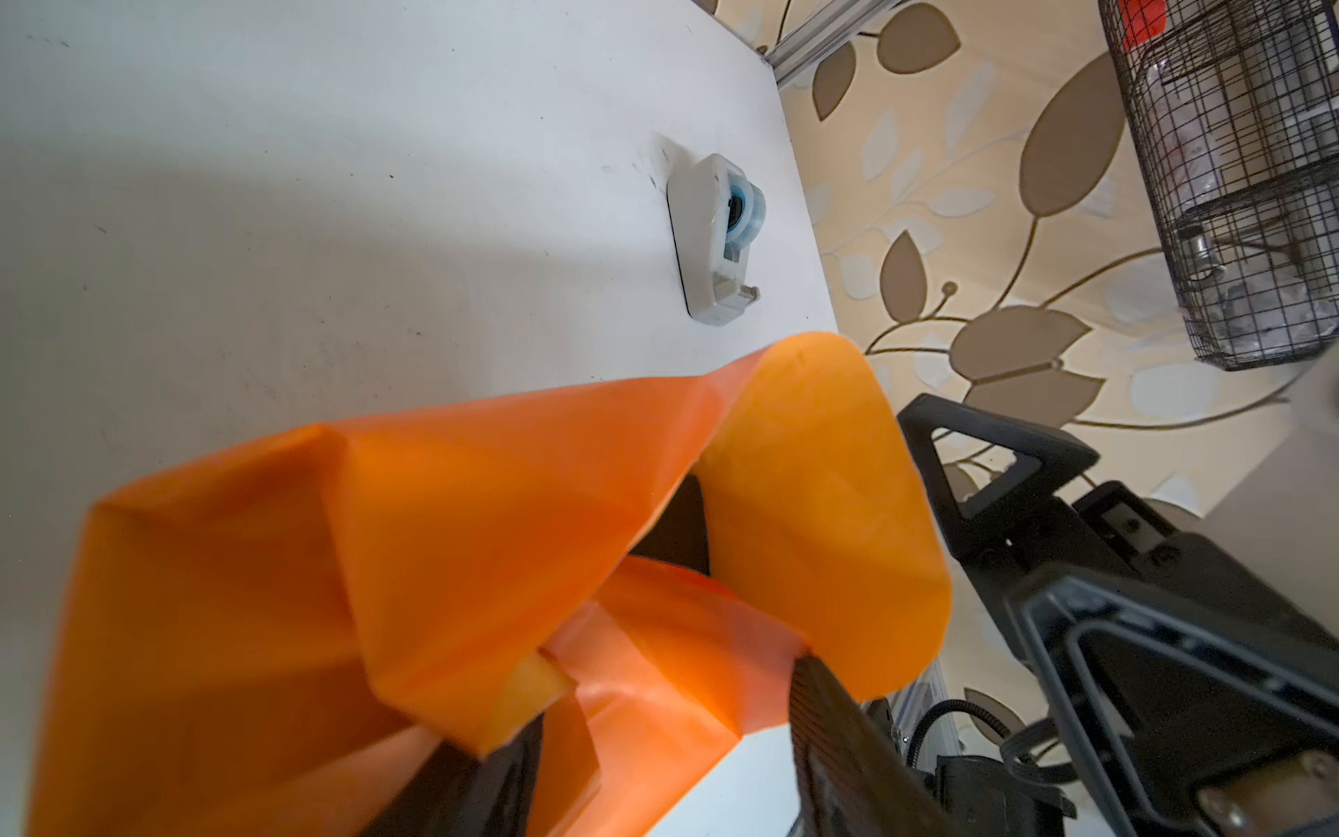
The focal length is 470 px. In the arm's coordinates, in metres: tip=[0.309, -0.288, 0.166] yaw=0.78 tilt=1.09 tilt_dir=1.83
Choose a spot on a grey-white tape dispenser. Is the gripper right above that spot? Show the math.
Grey-white tape dispenser: at (713, 239)
Going straight down, the gripper lands at: (412, 665)
Error right in the image ≈ 0.148 m
Error up in the image ≈ 0.273 m
Image right, in the arm's axes = (cos(yaw), sin(yaw)) = (cos(0.78), sin(0.78)) = (0.711, 0.703)
Image up, in the arm's axes = (-sin(yaw), cos(yaw)) = (-0.703, 0.711)
Move = error right * image right + error up * image up = 0.148 * (0.711, 0.703) + 0.273 * (-0.703, 0.711) = (-0.087, 0.298) m
Goal = tip + move = (0.309, -0.288) + (-0.087, 0.298) = (0.222, 0.010) m
Length of the move = sqrt((-0.087)^2 + 0.298^2) = 0.310 m
Lined up (within 0.02 m)? 0.310 >= 0.02, so no
